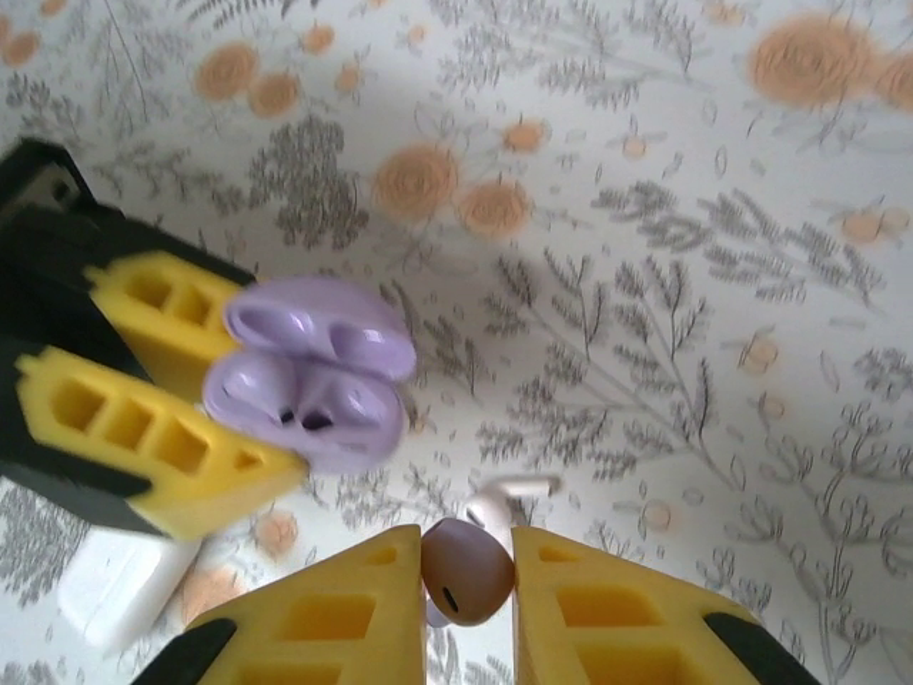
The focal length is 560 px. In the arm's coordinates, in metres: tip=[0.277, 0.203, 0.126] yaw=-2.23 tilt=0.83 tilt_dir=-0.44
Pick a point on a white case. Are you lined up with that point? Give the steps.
White case: at (121, 577)
Going straight down, the gripper lands at: (467, 554)
Gap right in the picture ≈ -0.157 m
Gap up in the picture ≈ -0.006 m
Picture right, in the arm's axes = (cos(yaw), sin(yaw)) = (cos(-2.23), sin(-2.23)) = (-0.612, -0.790)
Picture up, in the arm's axes = (-sin(yaw), cos(yaw)) = (0.790, -0.612)
Move = gap right × picture right + gap up × picture up = -0.157 × (-0.612, -0.790) + (-0.006) × (0.790, -0.612) = (0.091, 0.128) m
New position = tip + move = (0.277, 0.203) + (0.091, 0.128) = (0.368, 0.331) m
Length of the move = √(0.091² + 0.128²) = 0.157 m
Lined up (within 0.02 m)? 0.157 ≥ 0.02, so no
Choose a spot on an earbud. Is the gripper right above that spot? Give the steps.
Earbud: at (261, 378)
Going straight down, the gripper lands at: (467, 554)
Gap right in the picture ≈ -0.050 m
Gap up in the picture ≈ 0.038 m
Picture right, in the arm's axes = (cos(yaw), sin(yaw)) = (cos(-2.23), sin(-2.23)) = (-0.612, -0.790)
Picture up, in the arm's axes = (-sin(yaw), cos(yaw)) = (0.790, -0.612)
Move = gap right × picture right + gap up × picture up = -0.050 × (-0.612, -0.790) + 0.038 × (0.790, -0.612) = (0.061, 0.016) m
New position = tip + move = (0.277, 0.203) + (0.061, 0.016) = (0.338, 0.219) m
Length of the move = √(0.061² + 0.016²) = 0.063 m
Lined up (within 0.02 m)? 0.063 ≥ 0.02, so no
